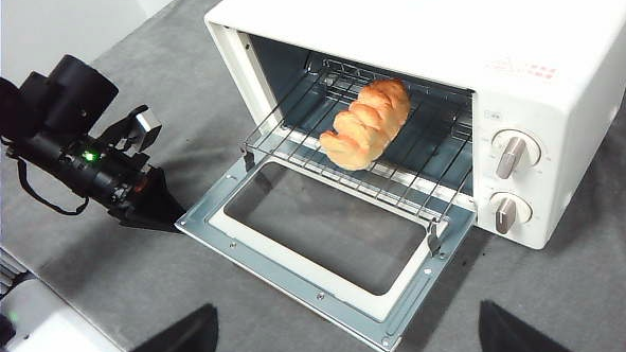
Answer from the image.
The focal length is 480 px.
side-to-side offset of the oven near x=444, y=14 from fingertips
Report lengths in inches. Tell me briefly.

3.1 in to the right, more or less.

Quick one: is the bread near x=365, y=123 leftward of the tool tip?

Nope

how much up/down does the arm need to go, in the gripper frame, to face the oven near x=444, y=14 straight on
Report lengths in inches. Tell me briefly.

About 2.9 in up.

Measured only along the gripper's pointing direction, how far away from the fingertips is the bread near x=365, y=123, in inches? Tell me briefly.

13.5 in ahead.

